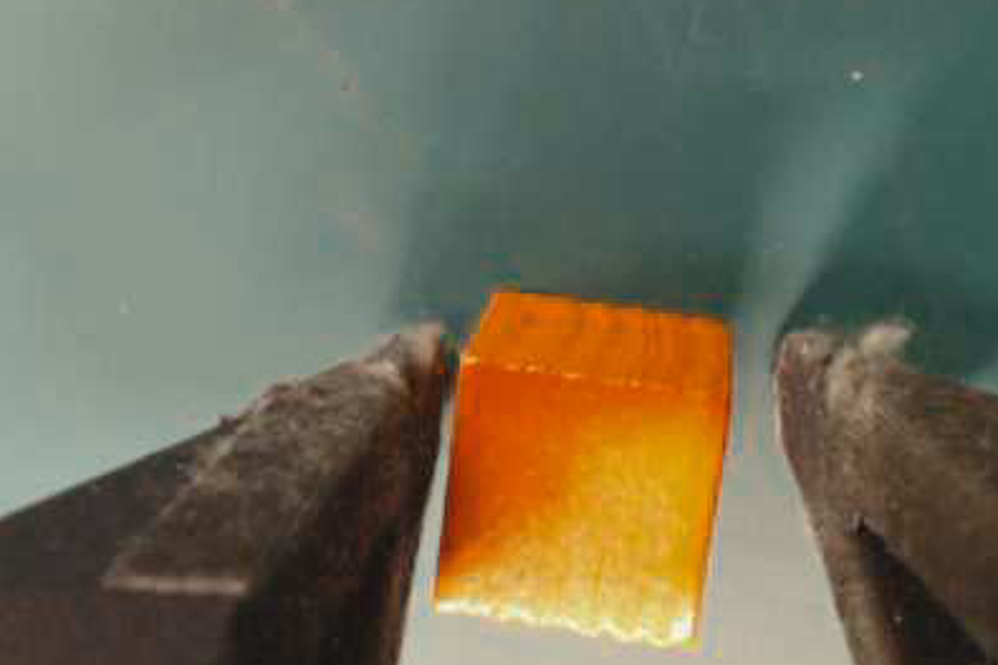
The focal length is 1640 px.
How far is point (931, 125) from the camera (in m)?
0.159
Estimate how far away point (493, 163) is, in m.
0.165
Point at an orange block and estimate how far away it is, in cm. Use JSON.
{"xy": [587, 463], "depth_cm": 14.7}
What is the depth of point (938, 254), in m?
0.162
